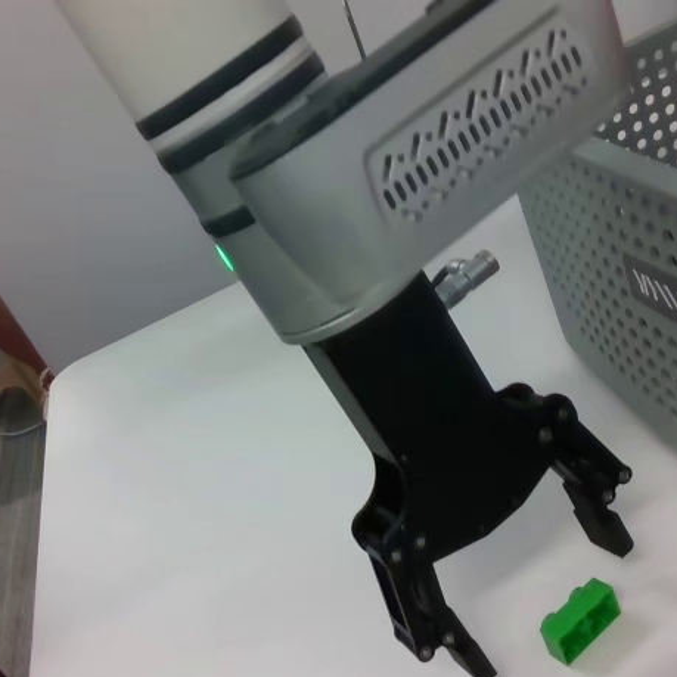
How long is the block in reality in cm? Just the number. 3.4
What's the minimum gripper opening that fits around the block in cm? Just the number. 1.8
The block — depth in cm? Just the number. 34.1
